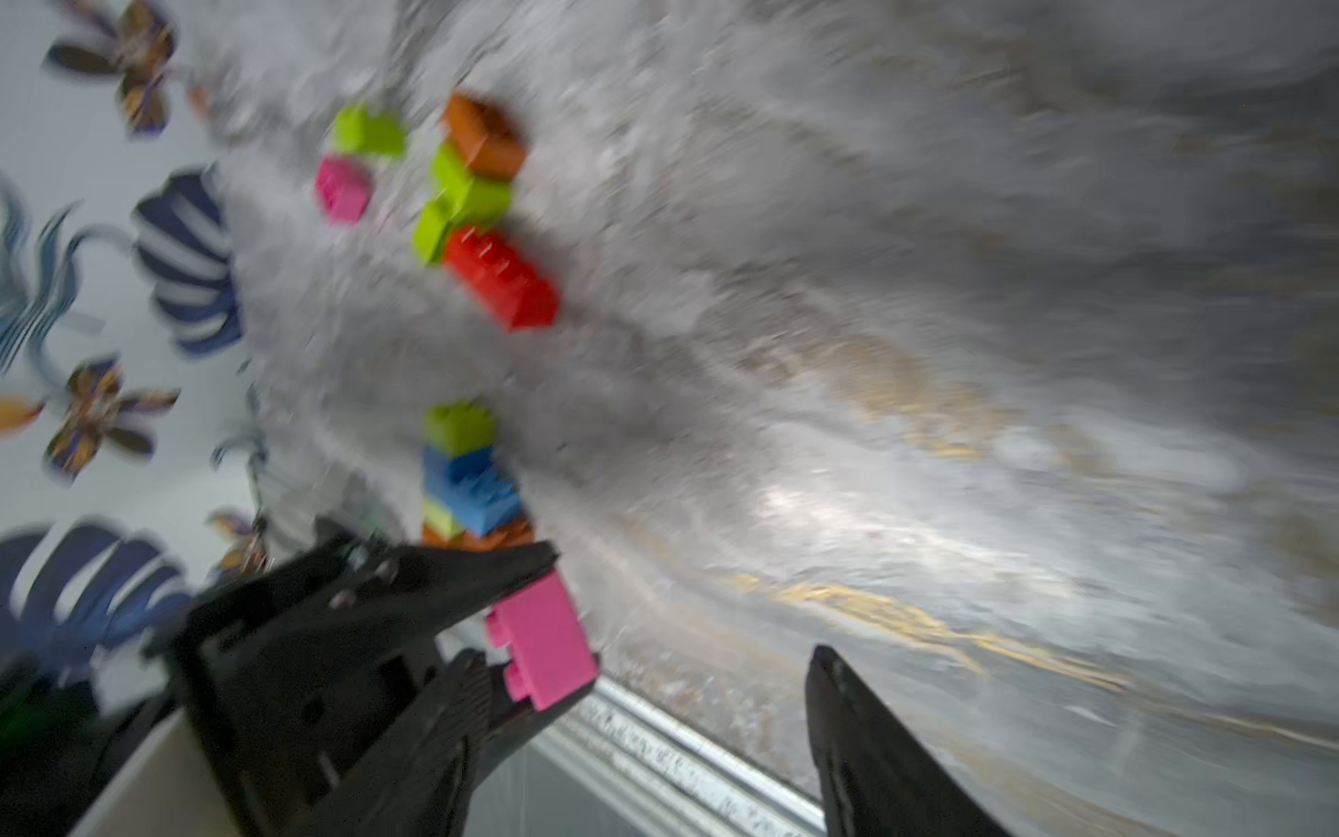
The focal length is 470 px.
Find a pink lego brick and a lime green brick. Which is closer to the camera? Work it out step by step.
Pink lego brick: pixel (532, 620), depth ≈ 14.2 cm
Lime green brick: pixel (457, 425), depth ≈ 29.2 cm
Compare the depths: 14.2 < 29.2
Answer: pink lego brick
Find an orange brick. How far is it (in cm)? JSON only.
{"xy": [481, 134], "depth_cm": 23.2}
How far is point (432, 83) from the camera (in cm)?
29.0
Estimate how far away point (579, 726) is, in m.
0.320
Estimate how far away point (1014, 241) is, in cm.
14.8
